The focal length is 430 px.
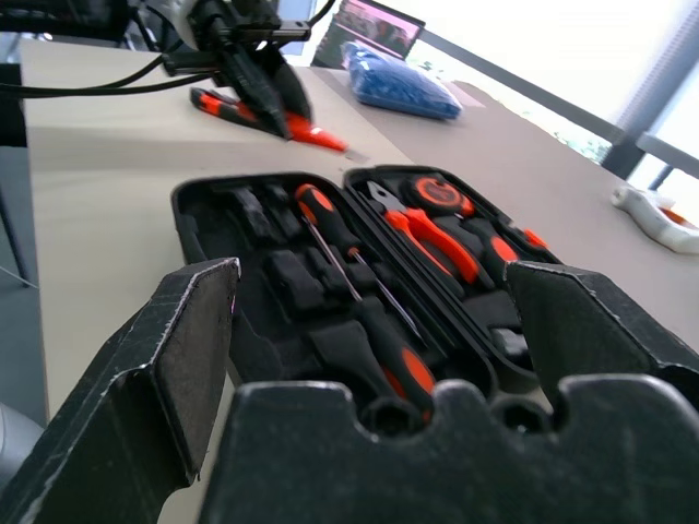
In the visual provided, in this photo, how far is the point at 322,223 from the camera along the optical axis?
340 millimetres

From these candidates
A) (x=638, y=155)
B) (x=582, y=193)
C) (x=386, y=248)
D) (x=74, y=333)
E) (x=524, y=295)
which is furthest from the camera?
(x=638, y=155)

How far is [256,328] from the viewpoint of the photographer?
0.838 ft

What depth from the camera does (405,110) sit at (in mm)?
660

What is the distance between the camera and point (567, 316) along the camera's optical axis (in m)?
0.08

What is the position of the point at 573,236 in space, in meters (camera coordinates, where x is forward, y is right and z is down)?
(0.495, 0.264, -0.024)

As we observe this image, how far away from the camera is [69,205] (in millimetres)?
315

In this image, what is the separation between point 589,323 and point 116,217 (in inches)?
12.85

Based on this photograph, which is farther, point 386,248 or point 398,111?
point 398,111

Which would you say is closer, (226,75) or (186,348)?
(186,348)

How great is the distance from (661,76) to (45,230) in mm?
923

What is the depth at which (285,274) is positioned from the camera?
0.939 feet

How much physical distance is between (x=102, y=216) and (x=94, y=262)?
5.0 centimetres

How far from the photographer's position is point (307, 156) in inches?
18.72

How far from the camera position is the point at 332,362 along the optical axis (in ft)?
0.79

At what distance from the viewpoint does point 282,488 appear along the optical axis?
4.2cm

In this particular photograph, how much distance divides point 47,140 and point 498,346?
0.40 metres

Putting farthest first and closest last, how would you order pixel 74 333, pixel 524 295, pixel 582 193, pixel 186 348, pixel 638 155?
1. pixel 638 155
2. pixel 582 193
3. pixel 74 333
4. pixel 524 295
5. pixel 186 348

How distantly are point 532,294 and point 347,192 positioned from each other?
0.964 ft

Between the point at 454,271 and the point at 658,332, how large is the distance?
0.28 m

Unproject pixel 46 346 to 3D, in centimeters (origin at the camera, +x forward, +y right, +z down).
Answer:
(22.8, -16.0, 4.8)

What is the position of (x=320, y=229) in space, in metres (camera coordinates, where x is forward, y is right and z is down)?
(0.339, -0.019, -0.022)

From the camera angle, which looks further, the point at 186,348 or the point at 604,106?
the point at 604,106
